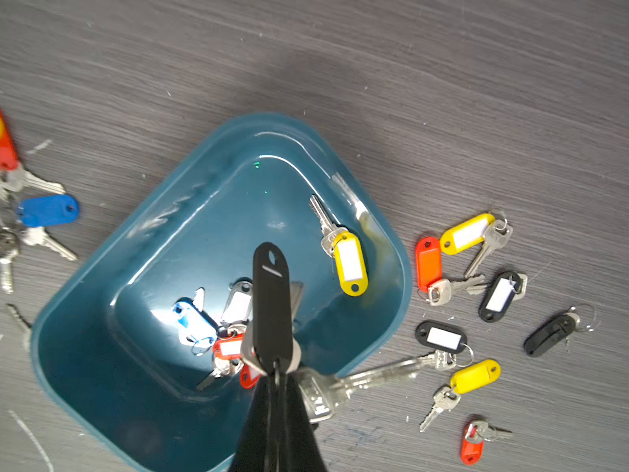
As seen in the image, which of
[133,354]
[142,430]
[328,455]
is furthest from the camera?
[328,455]

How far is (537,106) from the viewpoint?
0.227 m

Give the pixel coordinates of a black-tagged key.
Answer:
[271,302]

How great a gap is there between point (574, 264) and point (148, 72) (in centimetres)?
38.8

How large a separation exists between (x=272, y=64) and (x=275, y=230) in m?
0.120

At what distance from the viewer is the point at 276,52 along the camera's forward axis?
0.652 feet

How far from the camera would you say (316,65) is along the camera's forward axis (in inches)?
8.02

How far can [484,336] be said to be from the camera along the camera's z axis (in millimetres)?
266

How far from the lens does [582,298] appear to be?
26.7 centimetres

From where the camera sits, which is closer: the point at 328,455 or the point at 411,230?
the point at 411,230

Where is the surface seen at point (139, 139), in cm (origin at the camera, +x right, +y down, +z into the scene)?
(-14.2, -7.3, 20.0)

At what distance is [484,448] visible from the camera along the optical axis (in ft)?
0.967

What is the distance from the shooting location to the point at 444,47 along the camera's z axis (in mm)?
211

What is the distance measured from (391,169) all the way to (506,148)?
3.65 inches

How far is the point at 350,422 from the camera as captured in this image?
0.894ft

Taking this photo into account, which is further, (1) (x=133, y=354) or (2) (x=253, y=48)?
(1) (x=133, y=354)

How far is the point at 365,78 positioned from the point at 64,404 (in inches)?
12.01

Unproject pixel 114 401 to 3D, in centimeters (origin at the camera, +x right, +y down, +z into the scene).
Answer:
(-15.6, 12.0, 18.8)
